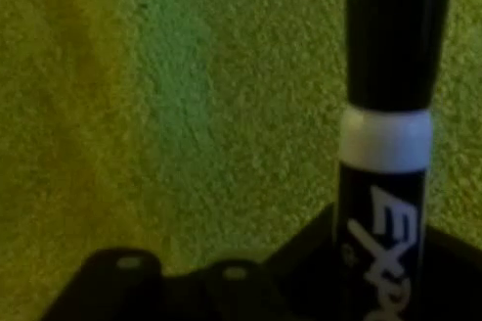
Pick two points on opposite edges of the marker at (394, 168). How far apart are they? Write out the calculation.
Physical size ≈ 1.5 cm
Endpoints: (340, 163), (426, 172)
Size in pixels = sqrt((426 - 340)^2 + (172 - 163)^2) = 86 px
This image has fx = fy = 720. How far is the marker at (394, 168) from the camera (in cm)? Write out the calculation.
Distance = focal length * physical size / size in pixels = 720 * 1.5 / 86 = 12.6 cm
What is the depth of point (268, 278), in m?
0.12
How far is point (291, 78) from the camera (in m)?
0.19
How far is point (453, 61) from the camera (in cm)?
18.1
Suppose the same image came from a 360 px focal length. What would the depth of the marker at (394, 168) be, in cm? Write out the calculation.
Distance = focal length * physical size / size in pixels = 360 * 1.5 / 86 = 6.3 cm
